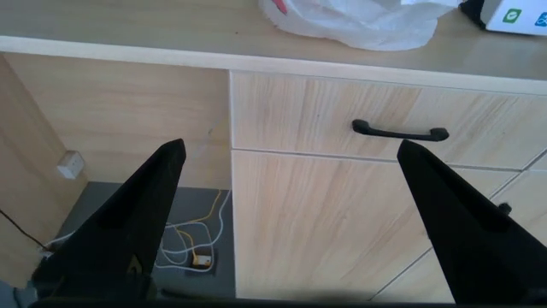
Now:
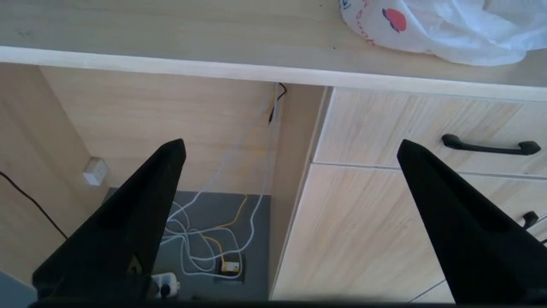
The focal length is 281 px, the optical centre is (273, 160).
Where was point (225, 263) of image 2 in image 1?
[196, 256]
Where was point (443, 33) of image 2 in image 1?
[317, 15]
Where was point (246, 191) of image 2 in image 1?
[219, 186]
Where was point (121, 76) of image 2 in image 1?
[88, 70]
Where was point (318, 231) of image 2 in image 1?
[260, 220]
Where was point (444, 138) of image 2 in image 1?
[353, 123]
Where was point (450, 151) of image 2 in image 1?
[365, 137]
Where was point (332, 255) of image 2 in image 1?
[282, 246]
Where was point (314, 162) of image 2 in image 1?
[233, 148]
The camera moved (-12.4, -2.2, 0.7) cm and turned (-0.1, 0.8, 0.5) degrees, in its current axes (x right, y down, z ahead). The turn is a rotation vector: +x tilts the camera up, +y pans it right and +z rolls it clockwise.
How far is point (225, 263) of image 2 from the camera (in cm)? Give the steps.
Match in image 1: (196, 256)
Lens distortion: small
Corrected for the turn = (196, 256) rotated by (0.1, -0.8, -0.5) degrees = (193, 257)
Shift in x = 193 - 225 = -32 px
Pixels from centre = 193 - 273 = -80 px
Depth = (focal length * move right - pixels from centre * move ahead) / shift = (281 * (-12.4) - (-80) * 0.7) / (-32) = (-3484.4 - (-56)) / (-32) = -3428.4 / (-32) = 107.1 cm
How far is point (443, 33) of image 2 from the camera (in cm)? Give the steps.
Match in image 1: (317, 15)
Lens distortion: small
Corrected for the turn = (317, 15) rotated by (0.1, -0.8, -0.5) degrees = (312, 14)
Shift in x = 312 - 443 = -131 px
Pixels from centre = 312 - 273 = 39 px
Depth = (focal length * move right - pixels from centre * move ahead) / shift = (281 * (-12.4) - 39 * 0.7) / (-131) = (-3484.4 - 27.3) / (-131) = -3511.7 / (-131) = 26.8 cm
